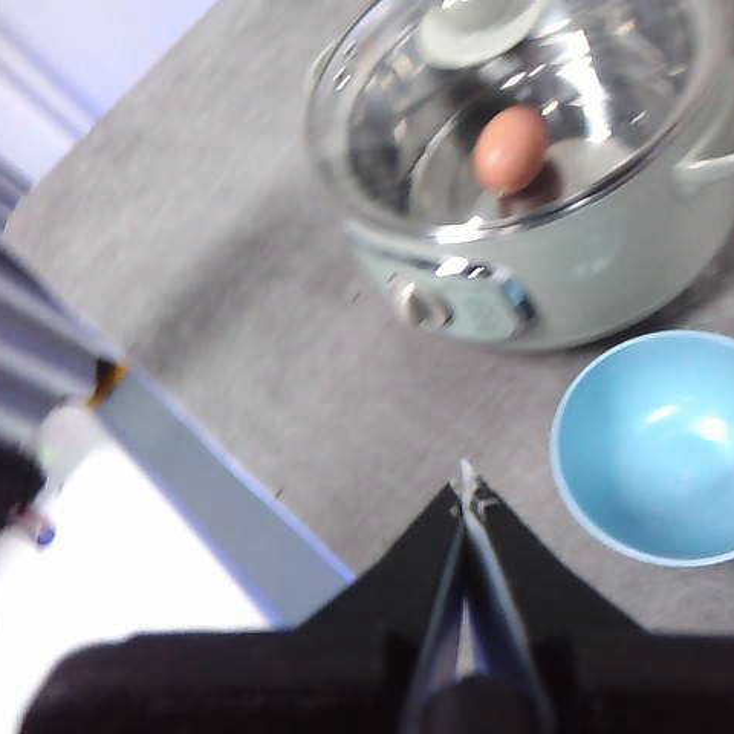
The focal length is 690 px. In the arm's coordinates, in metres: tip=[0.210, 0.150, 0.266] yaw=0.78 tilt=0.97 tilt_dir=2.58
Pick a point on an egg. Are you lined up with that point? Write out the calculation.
Egg: pixel (511, 149)
Where the gripper would land if it went straight down: (623, 687)
Offset right in the image ≈ -0.024 m
Offset up in the image ≈ 0.284 m
Image right, in the arm's axes = (cos(yaw), sin(yaw)) = (cos(0.78), sin(0.78)) = (0.711, 0.703)
Image up, in the arm's axes = (-sin(yaw), cos(yaw)) = (-0.703, 0.711)
Move = offset right × image right + offset up × image up = -0.024 × (0.711, 0.703) + 0.284 × (-0.703, 0.711) = (-0.217, 0.185) m
New position = tip + move = (0.210, 0.150) + (-0.217, 0.185) = (-0.007, 0.335) m
Distance to move = √((-0.217)² + 0.185²) = 0.285 m
Lined up (within 0.02 m)? 0.285 ≥ 0.02, so no
